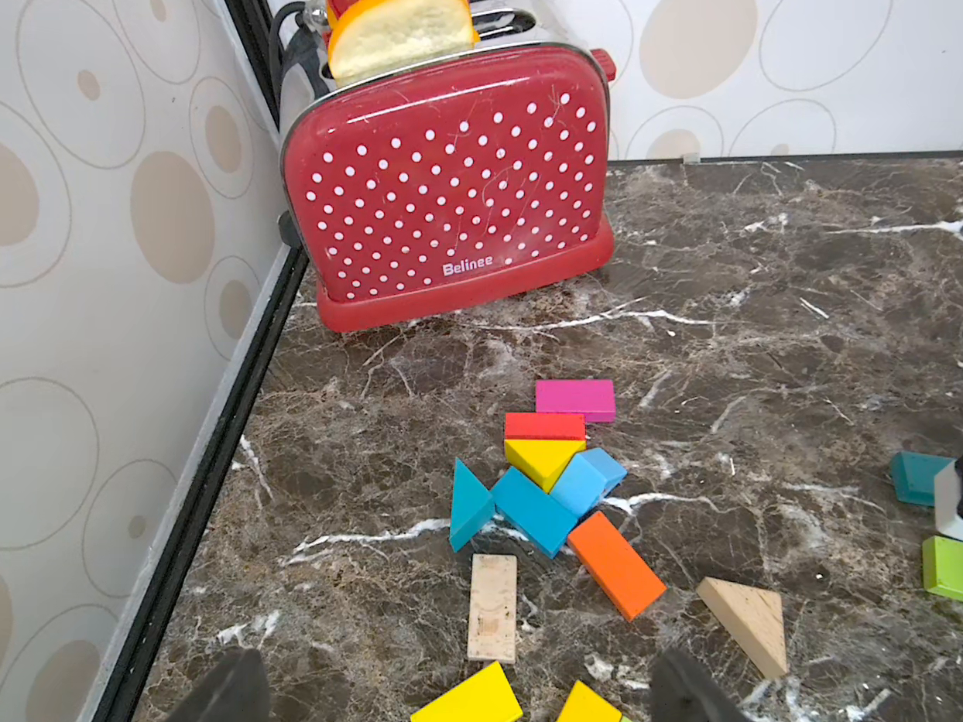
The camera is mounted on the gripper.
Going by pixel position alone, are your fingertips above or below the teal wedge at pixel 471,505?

In the picture, the fingertips are below the teal wedge at pixel 471,505.

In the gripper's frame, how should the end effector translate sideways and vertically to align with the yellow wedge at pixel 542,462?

The gripper should go 0.063 metres to the right and 0.121 metres down.

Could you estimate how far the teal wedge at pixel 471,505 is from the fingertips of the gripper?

0.259 metres away.

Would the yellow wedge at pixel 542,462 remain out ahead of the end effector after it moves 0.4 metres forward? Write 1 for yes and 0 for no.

0

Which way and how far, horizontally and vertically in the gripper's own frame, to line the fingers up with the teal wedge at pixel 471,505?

The sideways and vertical offset from the gripper's axis to the teal wedge at pixel 471,505 is 0.013 metres to the right and 0.139 metres down.

